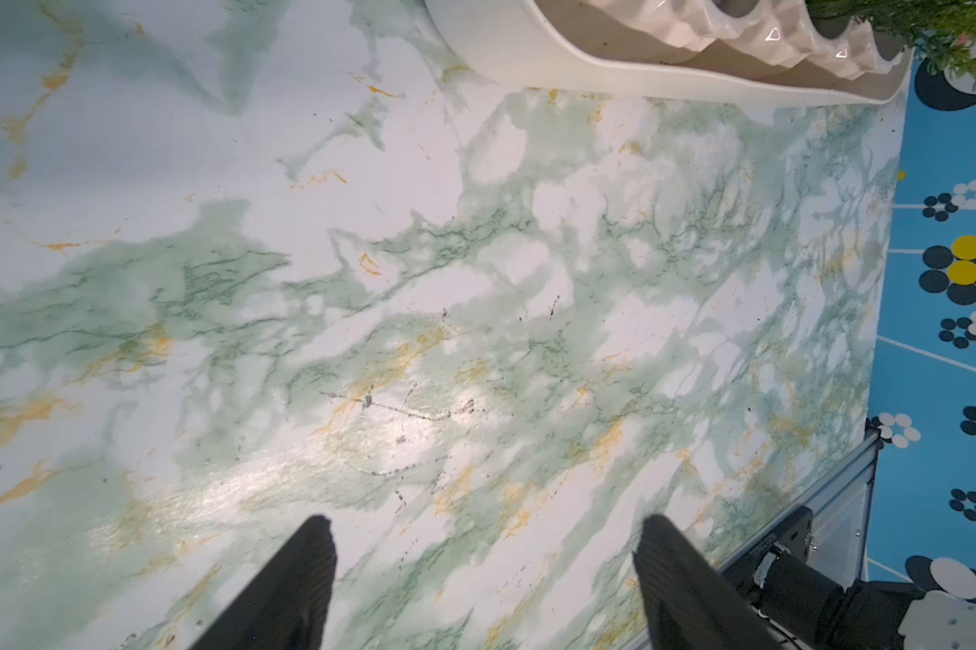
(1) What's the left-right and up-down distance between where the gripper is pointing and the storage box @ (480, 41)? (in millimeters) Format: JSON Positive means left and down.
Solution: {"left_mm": -2, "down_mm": -87}
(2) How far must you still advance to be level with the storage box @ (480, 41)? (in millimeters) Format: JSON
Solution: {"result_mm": 144}
